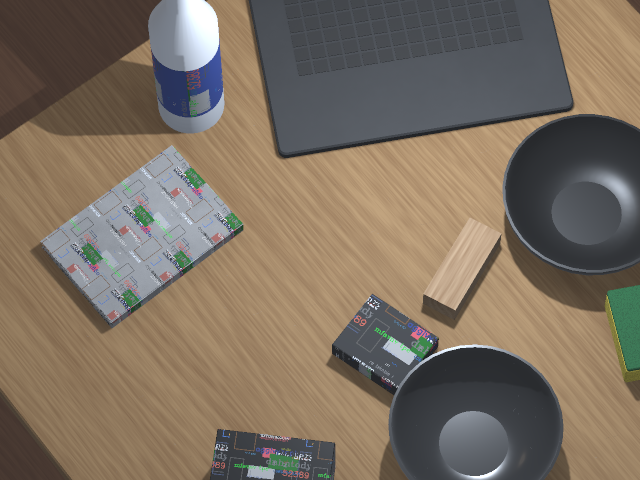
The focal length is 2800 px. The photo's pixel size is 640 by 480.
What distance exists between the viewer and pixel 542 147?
3.16 meters

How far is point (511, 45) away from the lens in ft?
10.61

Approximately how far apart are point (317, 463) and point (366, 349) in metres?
0.17

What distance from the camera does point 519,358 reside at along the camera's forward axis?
302.1 cm

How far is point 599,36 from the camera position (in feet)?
10.67

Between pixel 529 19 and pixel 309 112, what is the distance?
0.28 metres

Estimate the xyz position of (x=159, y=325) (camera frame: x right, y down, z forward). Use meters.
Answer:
(-0.178, 0.095, 3.103)

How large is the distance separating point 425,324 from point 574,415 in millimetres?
194

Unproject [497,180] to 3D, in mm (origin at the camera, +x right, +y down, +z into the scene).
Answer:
(201, -67, 3175)

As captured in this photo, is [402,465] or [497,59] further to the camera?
[497,59]

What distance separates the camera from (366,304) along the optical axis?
308.2 cm

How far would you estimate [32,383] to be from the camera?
3.08m

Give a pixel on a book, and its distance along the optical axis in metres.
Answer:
(142, 236), 3.130 metres

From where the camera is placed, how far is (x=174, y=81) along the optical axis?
3.09m

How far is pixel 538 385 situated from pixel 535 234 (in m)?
0.20

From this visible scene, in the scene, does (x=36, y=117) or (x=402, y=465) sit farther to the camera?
(x=36, y=117)

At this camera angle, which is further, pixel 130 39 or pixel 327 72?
pixel 130 39

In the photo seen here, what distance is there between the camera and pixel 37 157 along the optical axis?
319.1 centimetres
